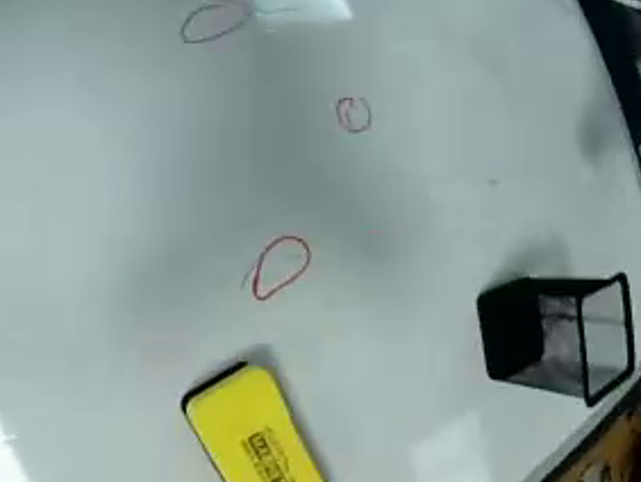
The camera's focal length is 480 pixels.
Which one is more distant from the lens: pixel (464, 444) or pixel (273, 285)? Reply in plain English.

Farther: pixel (464, 444)

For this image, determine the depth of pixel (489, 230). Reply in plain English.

Pixel (489, 230) sits about 0.371m away.

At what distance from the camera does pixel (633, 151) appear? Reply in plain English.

0.524m.

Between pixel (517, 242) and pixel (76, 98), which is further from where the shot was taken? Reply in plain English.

Pixel (517, 242).

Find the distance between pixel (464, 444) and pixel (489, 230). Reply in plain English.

Looks like 0.171m.

